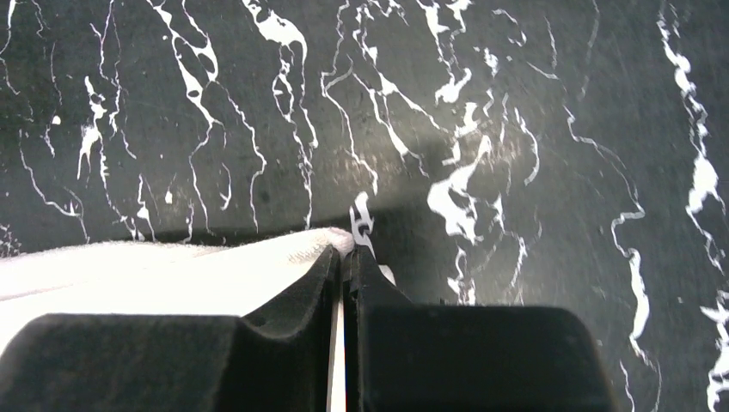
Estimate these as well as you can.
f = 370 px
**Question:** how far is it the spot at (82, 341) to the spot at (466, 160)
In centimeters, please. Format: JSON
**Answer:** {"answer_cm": 19.4}

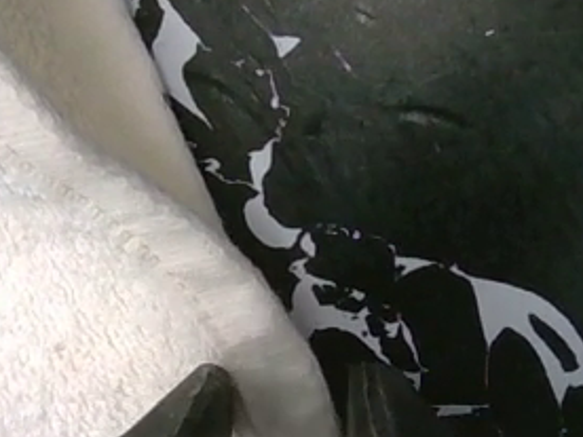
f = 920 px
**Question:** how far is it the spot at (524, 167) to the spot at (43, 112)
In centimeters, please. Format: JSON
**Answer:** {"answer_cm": 7.1}

